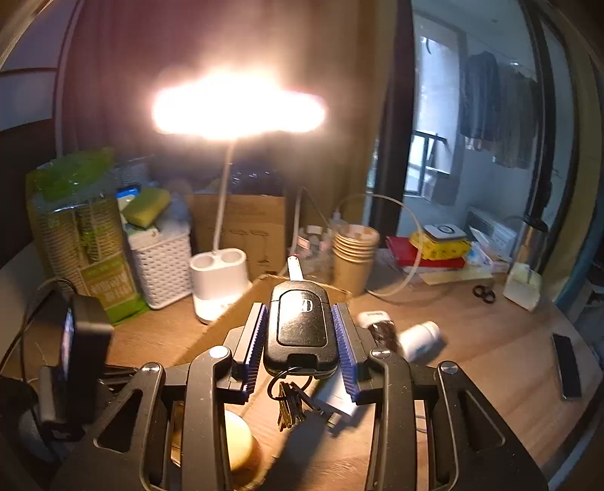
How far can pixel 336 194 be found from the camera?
48.9 cm

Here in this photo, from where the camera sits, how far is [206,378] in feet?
0.205

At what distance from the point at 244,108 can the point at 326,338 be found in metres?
0.186

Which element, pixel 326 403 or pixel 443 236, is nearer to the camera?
pixel 326 403

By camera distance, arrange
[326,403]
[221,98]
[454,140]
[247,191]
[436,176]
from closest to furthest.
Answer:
[221,98], [326,403], [247,191], [454,140], [436,176]

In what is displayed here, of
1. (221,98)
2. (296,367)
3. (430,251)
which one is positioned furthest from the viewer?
(430,251)

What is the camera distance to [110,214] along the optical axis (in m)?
0.243

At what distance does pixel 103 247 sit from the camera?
242mm

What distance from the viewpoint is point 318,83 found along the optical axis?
0.350m

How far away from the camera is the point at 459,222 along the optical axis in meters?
2.051

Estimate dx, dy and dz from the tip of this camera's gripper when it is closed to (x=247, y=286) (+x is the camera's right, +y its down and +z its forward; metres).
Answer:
(-0.088, 0.031, 0.256)

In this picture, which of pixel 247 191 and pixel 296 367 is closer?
pixel 296 367

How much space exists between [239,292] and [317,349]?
0.300m

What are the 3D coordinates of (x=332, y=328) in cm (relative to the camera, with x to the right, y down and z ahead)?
(1.6, 3.9, 10.6)

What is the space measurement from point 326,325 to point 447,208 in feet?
8.183

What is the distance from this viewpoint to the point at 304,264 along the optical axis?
37.6 cm

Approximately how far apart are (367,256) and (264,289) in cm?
16.4

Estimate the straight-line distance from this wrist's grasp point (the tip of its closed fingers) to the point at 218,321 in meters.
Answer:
0.159

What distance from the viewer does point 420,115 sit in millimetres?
1990

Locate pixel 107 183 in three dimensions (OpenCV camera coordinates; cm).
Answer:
(-26.6, -8.9, 23.3)

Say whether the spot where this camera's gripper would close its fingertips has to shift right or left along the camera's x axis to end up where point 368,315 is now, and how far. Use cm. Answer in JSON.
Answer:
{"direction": "right", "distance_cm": 10.4}

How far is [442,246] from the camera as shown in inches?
16.76

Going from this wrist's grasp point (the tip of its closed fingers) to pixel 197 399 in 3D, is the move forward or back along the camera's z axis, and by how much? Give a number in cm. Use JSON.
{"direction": "back", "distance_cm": 7.7}

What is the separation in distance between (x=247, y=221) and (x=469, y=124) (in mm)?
1723

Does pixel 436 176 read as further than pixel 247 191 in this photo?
Yes

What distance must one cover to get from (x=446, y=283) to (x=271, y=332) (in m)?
0.464

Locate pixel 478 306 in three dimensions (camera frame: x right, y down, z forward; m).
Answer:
(0.358, 0.118, 0.351)
